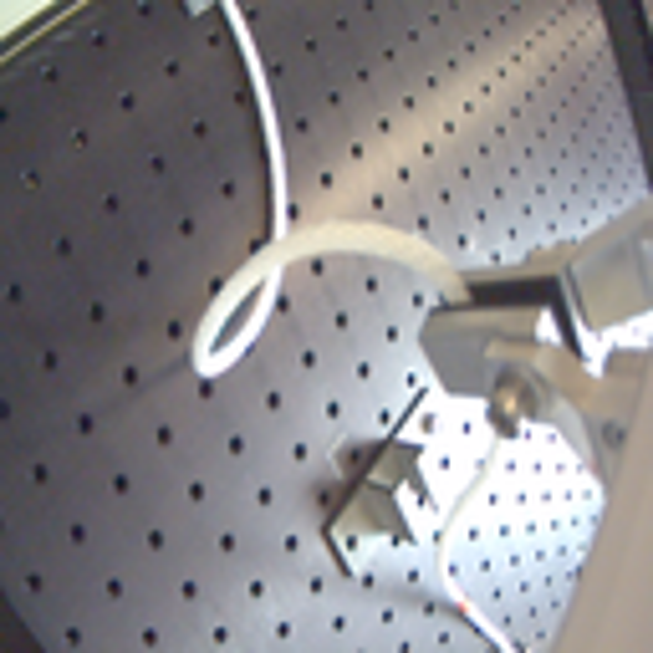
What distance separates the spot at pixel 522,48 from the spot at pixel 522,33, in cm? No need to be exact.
1 centimetre
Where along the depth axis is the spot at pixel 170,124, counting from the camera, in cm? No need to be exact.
22 centimetres
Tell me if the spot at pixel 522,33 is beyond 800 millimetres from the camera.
No
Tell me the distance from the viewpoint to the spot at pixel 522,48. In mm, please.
371 millimetres
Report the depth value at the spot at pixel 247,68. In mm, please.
241 millimetres
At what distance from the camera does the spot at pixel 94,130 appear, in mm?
200 millimetres
